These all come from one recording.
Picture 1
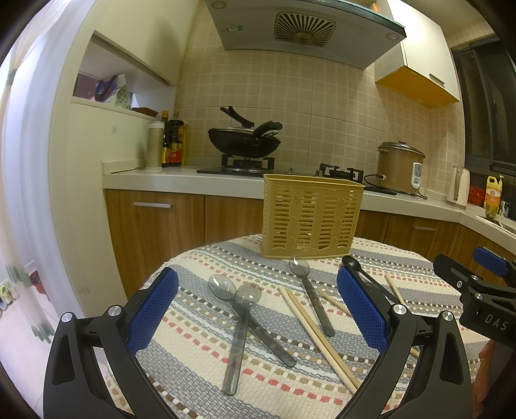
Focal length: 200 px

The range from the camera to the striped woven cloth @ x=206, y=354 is 0.16 m.
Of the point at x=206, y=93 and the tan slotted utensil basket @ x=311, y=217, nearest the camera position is the tan slotted utensil basket @ x=311, y=217.
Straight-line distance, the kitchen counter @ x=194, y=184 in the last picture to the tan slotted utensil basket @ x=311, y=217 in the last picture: 0.35 m.
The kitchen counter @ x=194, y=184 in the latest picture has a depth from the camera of 0.53 m.
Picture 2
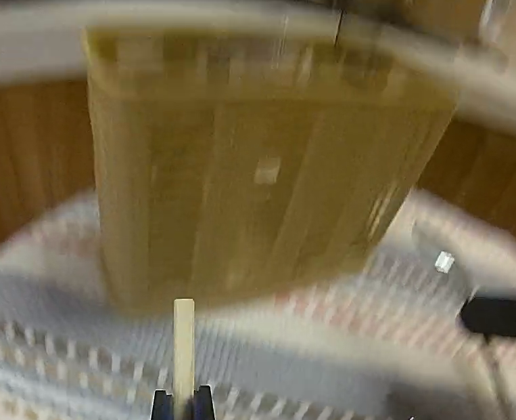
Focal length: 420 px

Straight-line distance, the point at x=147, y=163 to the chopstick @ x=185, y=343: 0.07 m.
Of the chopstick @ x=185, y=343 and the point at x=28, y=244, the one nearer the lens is the chopstick @ x=185, y=343.
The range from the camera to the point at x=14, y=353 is 0.19 m.
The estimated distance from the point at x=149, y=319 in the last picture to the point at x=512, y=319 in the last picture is 0.19 m.
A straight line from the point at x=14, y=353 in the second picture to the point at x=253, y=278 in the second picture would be 0.14 m long.
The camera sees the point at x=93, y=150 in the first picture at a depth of 0.46 m.
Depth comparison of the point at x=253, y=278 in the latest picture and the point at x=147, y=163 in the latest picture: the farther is the point at x=253, y=278 in the latest picture.
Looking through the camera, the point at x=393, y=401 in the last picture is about 0.22 m away.
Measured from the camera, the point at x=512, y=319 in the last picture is 0.17 m away.
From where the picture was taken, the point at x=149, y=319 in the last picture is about 0.22 m away.
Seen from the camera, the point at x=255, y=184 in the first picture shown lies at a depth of 0.53 m.
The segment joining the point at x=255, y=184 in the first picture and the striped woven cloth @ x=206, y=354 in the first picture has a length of 0.43 m.
